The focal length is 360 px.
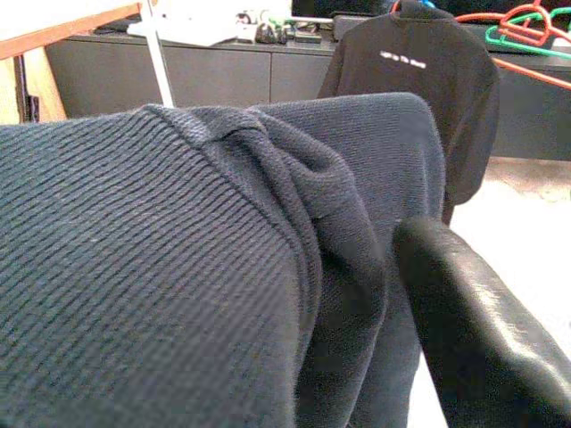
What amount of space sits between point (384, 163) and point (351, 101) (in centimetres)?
2.1

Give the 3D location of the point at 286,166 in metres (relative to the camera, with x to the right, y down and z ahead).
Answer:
(0.000, -0.010, 0.076)

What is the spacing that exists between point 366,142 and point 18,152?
0.084 m

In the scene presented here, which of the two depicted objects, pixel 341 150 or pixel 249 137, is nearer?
pixel 249 137

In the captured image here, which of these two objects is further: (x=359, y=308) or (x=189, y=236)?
(x=359, y=308)

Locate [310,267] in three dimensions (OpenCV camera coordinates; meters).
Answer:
(0.005, 0.012, 0.077)

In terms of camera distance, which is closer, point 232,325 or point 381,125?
point 232,325

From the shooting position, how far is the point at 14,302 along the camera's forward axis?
0.177 ft

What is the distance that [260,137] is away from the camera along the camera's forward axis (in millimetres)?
71

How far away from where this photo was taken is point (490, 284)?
6.5cm

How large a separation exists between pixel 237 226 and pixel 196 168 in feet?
0.043

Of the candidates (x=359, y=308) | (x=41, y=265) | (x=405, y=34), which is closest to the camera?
(x=41, y=265)

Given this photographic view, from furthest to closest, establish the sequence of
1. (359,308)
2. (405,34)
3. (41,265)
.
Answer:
1. (405,34)
2. (359,308)
3. (41,265)

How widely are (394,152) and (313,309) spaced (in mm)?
57

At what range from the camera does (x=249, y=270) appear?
0.064 metres

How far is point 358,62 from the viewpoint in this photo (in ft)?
2.641

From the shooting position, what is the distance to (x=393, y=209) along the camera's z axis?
0.114m

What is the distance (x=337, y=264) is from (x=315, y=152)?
0.030 meters

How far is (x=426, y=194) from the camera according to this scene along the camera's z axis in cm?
12.1

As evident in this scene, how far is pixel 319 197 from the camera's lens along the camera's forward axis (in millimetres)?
80

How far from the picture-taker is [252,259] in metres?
0.065

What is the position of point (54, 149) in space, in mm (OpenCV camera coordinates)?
(-41, -11, 63)
